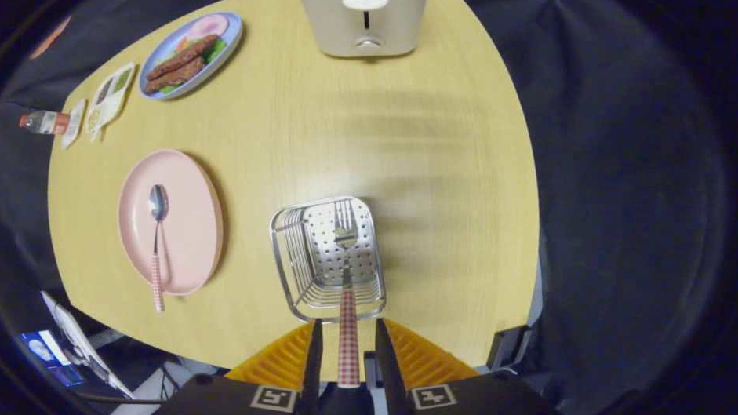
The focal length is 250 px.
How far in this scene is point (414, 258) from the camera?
0.27 meters

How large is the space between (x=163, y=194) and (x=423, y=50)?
0.42 meters

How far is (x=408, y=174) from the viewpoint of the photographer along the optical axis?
274 mm

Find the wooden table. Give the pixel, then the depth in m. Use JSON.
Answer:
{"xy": [441, 163], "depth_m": 0.274}

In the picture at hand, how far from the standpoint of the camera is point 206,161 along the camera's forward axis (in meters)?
0.27

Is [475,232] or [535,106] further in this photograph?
[535,106]

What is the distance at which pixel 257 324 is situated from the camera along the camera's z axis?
0.27 m

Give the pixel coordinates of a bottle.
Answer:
(44, 122)

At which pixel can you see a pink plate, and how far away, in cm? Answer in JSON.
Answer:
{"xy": [190, 217], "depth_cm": 26.7}

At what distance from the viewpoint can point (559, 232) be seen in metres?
0.74

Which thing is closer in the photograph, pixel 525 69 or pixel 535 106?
pixel 525 69

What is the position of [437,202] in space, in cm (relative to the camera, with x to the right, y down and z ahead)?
(7.6, -0.7, 27.4)

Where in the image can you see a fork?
(346,297)

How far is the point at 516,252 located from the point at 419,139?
0.653ft

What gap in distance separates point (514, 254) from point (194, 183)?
1.374ft

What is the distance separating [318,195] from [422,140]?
5.41 inches

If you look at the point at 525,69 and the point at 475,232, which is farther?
the point at 525,69

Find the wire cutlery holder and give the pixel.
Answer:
(294, 274)

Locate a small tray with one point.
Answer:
[110, 97]

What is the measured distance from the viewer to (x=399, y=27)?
0.634 feet

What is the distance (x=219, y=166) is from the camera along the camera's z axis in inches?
10.77

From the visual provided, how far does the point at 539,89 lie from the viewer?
574mm

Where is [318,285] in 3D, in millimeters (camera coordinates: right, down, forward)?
(-55, 97, 260)
